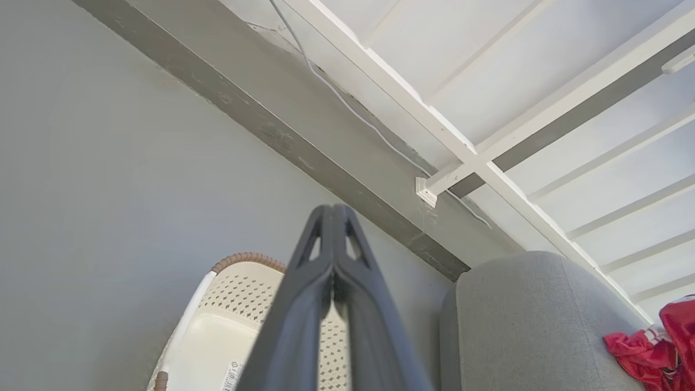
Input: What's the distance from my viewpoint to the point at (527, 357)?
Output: approximately 565 mm
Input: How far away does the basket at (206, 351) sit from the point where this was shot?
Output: approximately 464 mm
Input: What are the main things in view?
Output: Gripper, cream basket, grey upholstered furniture, white slatted frame, cable, red fabric
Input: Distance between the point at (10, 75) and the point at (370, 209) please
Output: approximately 719 mm
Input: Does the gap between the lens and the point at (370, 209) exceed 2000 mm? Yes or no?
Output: no
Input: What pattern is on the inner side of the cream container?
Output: It has rows of small dark holes or dots.
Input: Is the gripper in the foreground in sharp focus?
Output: No, the gripper looks soft and blurry.
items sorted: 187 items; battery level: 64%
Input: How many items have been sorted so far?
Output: 187 items
